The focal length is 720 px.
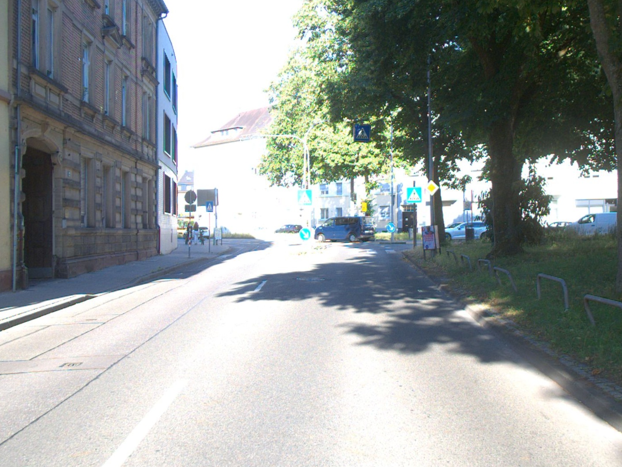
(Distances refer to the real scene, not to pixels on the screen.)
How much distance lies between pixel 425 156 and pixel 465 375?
87.8ft

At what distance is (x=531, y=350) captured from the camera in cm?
842

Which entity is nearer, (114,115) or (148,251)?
(114,115)

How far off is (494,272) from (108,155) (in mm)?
15145

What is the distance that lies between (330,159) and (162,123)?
2508cm

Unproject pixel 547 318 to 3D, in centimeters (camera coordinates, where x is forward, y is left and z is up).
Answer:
(999, -331, -114)

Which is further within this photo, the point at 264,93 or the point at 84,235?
the point at 264,93

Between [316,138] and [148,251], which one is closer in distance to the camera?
[148,251]

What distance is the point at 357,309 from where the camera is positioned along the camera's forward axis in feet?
41.7

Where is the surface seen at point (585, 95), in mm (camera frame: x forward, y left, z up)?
(20116, -7827, 3749)

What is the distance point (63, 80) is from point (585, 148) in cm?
1513

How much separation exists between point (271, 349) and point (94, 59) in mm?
17973

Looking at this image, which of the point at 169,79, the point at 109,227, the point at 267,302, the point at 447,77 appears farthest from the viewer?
the point at 169,79

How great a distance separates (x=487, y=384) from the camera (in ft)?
22.6

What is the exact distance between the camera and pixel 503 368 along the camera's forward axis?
7.64 m

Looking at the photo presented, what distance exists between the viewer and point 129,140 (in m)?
28.9

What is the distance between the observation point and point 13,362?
8.45m

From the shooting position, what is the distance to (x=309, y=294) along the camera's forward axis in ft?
50.8

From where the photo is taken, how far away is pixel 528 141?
21.8 meters

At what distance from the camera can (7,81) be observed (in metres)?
16.7

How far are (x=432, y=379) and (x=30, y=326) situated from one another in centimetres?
744

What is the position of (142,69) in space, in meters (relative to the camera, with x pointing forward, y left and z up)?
(31.11, 7.33, 6.75)

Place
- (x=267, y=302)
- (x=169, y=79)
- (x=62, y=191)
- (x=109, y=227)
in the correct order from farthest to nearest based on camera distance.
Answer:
(x=169, y=79)
(x=109, y=227)
(x=62, y=191)
(x=267, y=302)
